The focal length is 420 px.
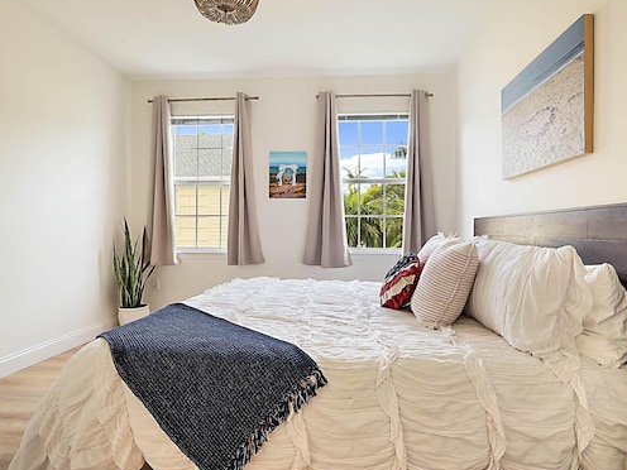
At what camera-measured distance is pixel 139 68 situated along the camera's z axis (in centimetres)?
436

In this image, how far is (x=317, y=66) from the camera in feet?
13.6

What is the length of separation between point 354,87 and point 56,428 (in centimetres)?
380

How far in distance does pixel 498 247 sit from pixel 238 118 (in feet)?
10.4

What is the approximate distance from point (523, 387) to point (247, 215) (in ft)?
11.2

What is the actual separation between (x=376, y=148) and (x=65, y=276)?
3.13m

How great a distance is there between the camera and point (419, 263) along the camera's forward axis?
7.48 ft

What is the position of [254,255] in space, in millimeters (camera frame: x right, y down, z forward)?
(-600, 214, 4408)

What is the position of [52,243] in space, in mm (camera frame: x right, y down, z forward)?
(-2116, 65, 3554)

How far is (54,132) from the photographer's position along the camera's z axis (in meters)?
3.56

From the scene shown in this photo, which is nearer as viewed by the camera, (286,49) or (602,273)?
(602,273)

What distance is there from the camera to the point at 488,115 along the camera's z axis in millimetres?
3093

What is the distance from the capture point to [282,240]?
4455 mm

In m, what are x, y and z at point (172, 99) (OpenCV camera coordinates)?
(-1.49, -1.44, 4.56)

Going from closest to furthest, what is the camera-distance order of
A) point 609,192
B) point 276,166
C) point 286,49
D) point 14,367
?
point 609,192 < point 14,367 < point 286,49 < point 276,166

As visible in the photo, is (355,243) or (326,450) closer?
(326,450)

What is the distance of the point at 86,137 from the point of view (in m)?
3.97

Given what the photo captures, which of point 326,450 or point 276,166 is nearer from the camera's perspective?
point 326,450

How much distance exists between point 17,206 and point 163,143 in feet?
5.34

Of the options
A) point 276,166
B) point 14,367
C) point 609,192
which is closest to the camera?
point 609,192

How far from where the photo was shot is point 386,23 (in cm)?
326

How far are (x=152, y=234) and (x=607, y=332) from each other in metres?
4.12

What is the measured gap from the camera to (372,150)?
4456 mm
